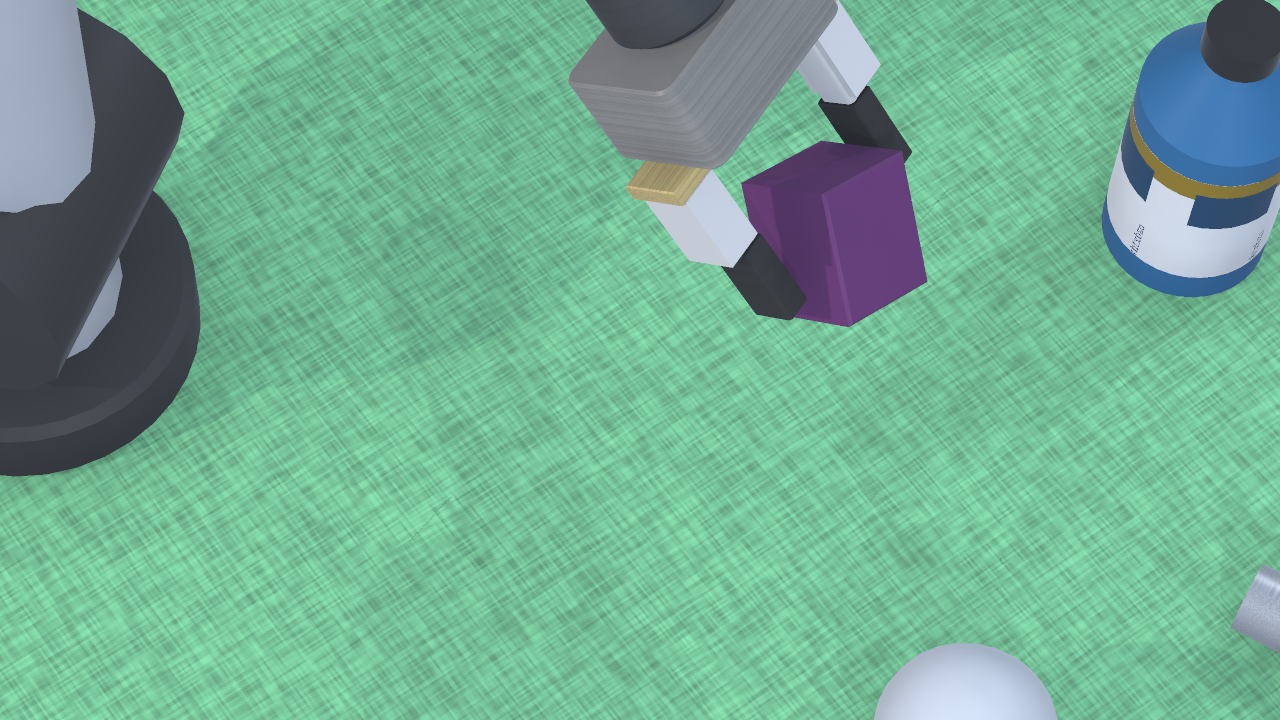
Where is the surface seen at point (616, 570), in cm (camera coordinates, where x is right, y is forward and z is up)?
(-0.9, 129.0, -7.9)

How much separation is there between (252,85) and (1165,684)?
1.438 feet

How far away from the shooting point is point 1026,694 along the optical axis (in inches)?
47.41

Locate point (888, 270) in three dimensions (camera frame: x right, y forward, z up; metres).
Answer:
(0.077, 1.066, 0.028)

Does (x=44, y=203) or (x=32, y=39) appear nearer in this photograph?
(x=32, y=39)

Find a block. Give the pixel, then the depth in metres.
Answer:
(840,228), 1.049 metres

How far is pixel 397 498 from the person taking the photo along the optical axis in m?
1.303

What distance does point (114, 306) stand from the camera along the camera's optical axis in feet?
4.252

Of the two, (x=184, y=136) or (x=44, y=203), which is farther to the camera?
(x=184, y=136)

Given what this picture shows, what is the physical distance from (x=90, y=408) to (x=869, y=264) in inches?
13.95

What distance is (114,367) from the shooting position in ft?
4.221

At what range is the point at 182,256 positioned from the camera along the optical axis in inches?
51.66

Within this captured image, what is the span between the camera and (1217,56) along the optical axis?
1254 mm

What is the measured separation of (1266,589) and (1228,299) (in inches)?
5.61

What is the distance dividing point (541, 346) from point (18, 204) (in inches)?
9.32

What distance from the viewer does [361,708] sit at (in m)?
1.259

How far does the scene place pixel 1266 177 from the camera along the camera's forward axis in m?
1.289

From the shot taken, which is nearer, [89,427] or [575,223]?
[89,427]
